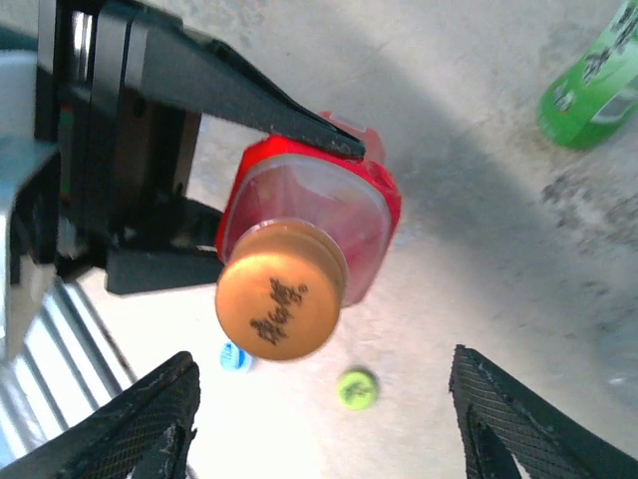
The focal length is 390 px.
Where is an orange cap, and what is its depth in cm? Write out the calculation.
Position in the image: (282, 279)
Endpoints: (265, 358), (294, 223)
Size in pixels = √((294 − 265)² + (358 − 223)²) = 138 px
Actual size ≈ 3.3 cm
Distance = focal length × actual size / size in pixels = 390 × 3.3 / 138 = 9.3 cm
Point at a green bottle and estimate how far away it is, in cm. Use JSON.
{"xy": [590, 102], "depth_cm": 29.3}
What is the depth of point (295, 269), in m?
0.084
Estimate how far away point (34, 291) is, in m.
0.092
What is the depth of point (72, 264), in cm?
14.4
